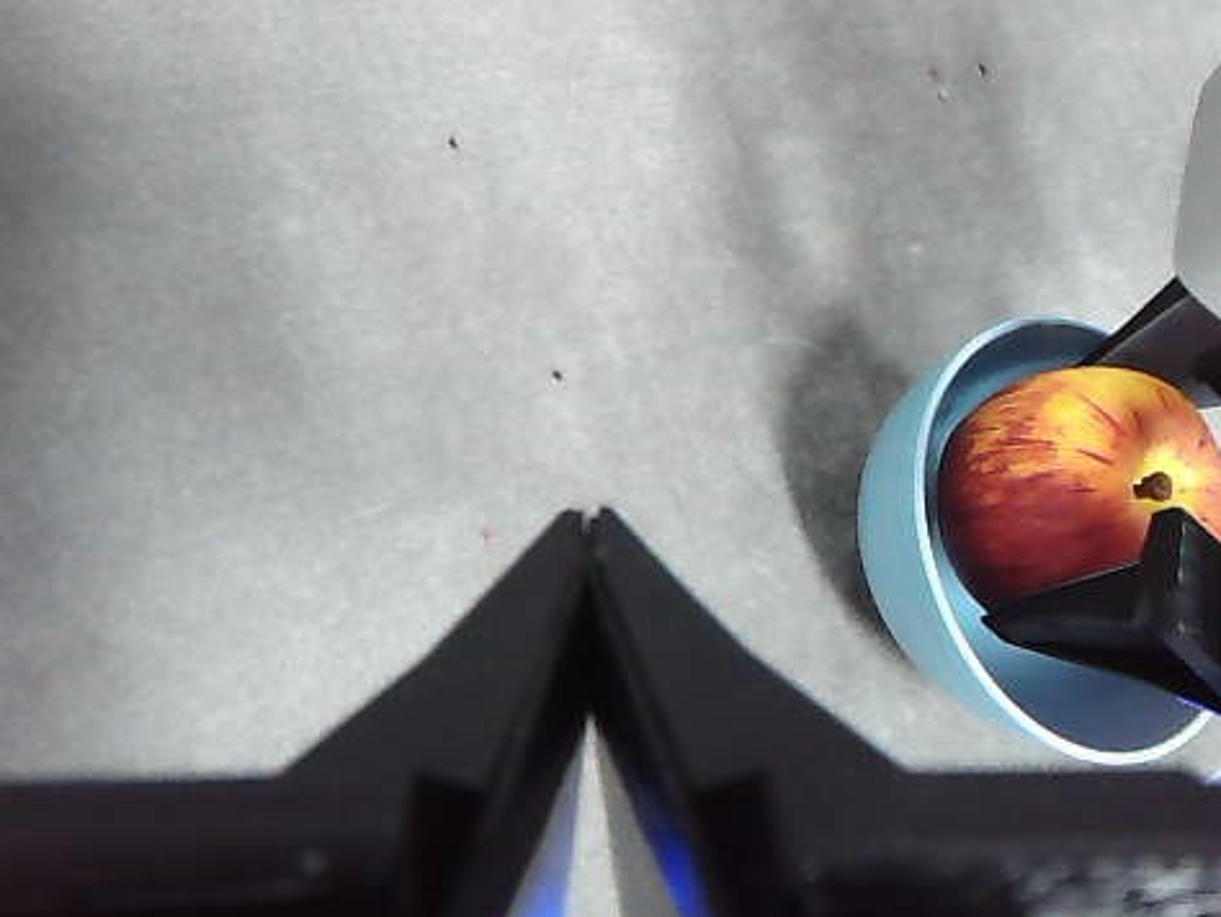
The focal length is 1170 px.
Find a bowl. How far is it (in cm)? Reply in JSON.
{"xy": [1090, 714], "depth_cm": 32.4}
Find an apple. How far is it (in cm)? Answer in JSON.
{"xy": [1062, 464], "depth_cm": 29.5}
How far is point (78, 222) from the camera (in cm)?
28.4
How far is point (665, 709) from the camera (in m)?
0.086
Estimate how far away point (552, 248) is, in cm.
33.8
